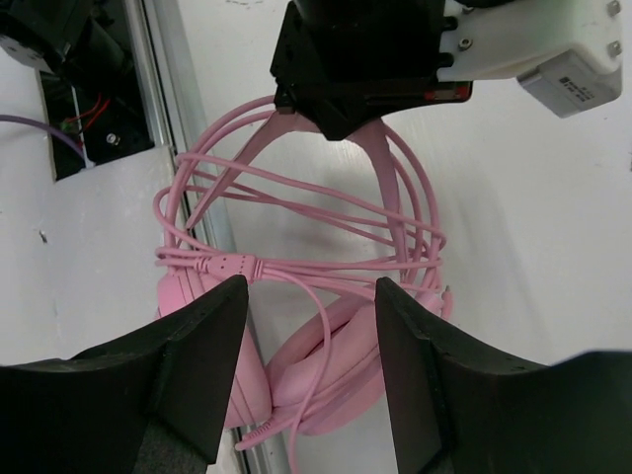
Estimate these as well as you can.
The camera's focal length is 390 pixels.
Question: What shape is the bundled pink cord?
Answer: It is wound into a rough, rounded loop.

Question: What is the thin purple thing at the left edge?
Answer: Cable

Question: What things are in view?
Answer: A looped pink cord, rounded pink pieces, black and white robot parts, a purple cable, a metal rail and a white surface are in view.

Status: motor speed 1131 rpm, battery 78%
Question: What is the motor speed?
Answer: The motor speed is 1131 rpm.

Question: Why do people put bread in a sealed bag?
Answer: A sealed bag helps keep the bread from drying out.

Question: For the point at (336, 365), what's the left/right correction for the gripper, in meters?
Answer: 0.012m to the right.

